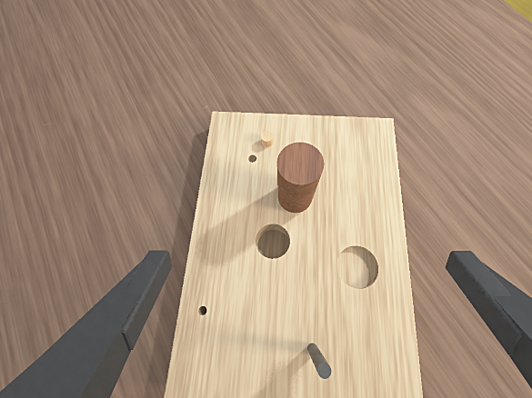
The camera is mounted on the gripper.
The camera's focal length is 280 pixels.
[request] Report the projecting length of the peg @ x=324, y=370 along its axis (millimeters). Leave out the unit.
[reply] 47
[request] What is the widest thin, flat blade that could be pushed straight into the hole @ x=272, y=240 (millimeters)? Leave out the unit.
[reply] 23
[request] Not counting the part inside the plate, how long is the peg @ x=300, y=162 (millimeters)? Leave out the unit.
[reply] 56
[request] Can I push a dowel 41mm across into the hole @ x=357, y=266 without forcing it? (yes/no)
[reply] No
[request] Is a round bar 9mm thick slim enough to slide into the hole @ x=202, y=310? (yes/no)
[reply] No
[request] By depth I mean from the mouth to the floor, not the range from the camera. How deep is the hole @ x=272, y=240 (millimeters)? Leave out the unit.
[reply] 21
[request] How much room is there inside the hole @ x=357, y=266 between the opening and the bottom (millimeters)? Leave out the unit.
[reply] 6
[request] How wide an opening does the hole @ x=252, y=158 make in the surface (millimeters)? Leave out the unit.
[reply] 6
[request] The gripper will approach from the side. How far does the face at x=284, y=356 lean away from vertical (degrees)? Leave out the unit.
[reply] 90
